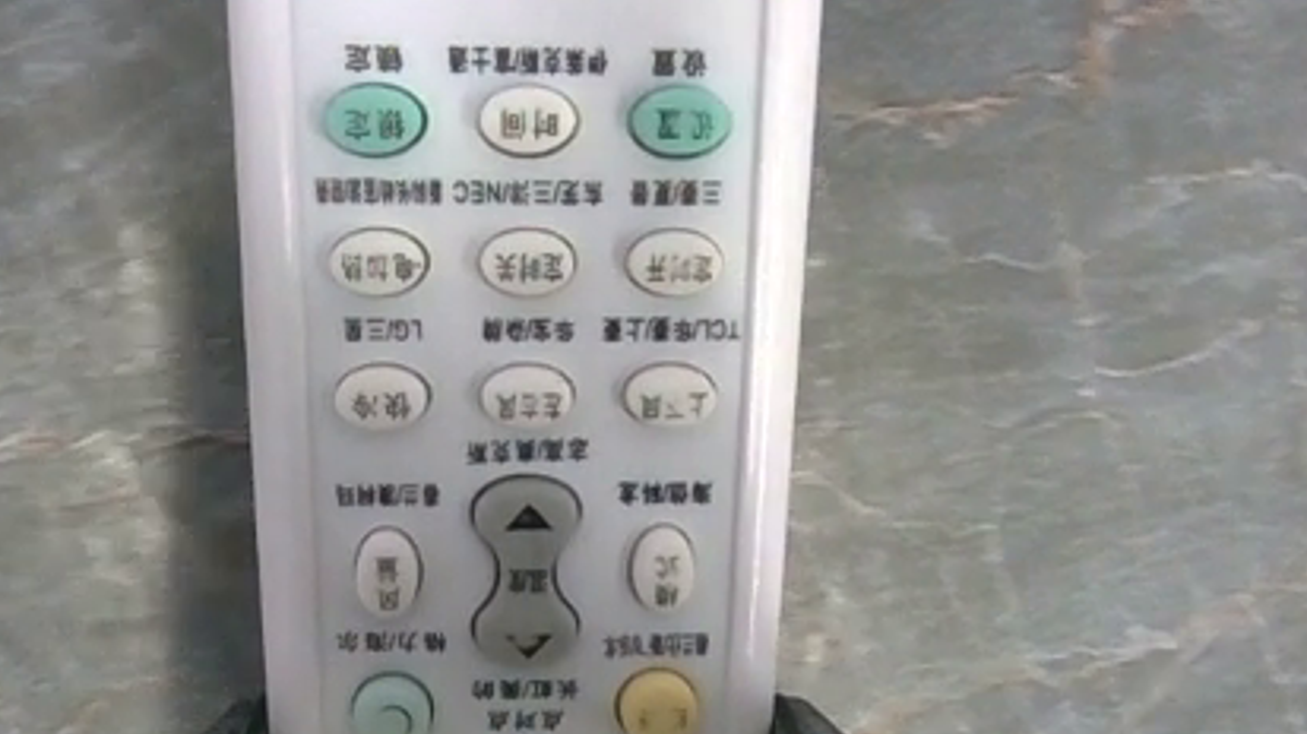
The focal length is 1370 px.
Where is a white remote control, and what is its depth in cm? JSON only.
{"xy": [526, 30], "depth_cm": 11.1}
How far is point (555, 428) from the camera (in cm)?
12.0
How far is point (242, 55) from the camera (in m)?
0.11
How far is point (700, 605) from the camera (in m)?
0.13
